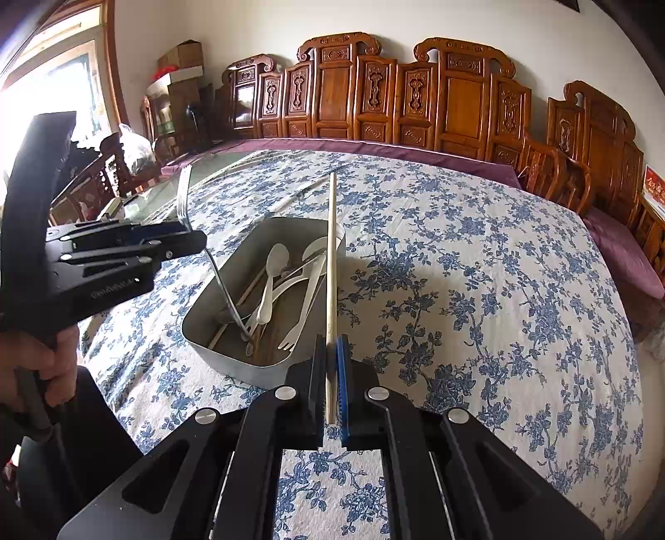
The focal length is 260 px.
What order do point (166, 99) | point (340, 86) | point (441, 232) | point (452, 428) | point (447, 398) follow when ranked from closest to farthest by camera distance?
1. point (452, 428)
2. point (447, 398)
3. point (441, 232)
4. point (340, 86)
5. point (166, 99)

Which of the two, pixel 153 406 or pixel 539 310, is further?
pixel 539 310

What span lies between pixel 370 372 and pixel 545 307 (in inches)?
12.67

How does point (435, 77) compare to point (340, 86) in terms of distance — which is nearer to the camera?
point (435, 77)

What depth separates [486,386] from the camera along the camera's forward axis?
0.665 ft

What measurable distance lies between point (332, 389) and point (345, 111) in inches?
57.48

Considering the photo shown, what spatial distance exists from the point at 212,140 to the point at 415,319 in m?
2.003

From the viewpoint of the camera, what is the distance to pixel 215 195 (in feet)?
1.838

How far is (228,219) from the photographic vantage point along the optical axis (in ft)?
1.519

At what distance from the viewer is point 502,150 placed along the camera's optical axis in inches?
35.80

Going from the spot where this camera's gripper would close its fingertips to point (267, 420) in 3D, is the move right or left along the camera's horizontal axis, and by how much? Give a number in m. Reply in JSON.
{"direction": "left", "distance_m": 0.020}

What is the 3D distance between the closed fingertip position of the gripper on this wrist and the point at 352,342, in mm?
133

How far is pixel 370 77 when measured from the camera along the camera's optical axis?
3.378 ft

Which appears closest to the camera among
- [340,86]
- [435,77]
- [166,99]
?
[435,77]

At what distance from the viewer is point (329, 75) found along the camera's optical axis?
1.109 metres

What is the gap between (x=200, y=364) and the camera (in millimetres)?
244

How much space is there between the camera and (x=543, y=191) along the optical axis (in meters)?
0.598

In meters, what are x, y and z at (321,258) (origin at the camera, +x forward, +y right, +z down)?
(0.316, -0.011, -0.027)

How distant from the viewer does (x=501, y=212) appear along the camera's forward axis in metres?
0.431

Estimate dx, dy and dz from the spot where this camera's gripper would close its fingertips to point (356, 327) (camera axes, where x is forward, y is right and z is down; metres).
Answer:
(0.141, 0.026, 0.014)

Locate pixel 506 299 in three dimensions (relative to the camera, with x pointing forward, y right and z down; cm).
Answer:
(27.6, 22.7, 2.5)

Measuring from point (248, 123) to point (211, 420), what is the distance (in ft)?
6.285

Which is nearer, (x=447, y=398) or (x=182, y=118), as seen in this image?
(x=447, y=398)

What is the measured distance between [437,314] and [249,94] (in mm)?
1868

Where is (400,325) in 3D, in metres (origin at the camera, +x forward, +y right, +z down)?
(0.267, 0.075, 0.048)

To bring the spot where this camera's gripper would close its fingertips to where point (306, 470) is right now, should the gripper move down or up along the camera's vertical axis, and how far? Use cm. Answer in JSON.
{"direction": "down", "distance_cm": 11.9}

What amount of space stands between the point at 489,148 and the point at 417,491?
1357 mm
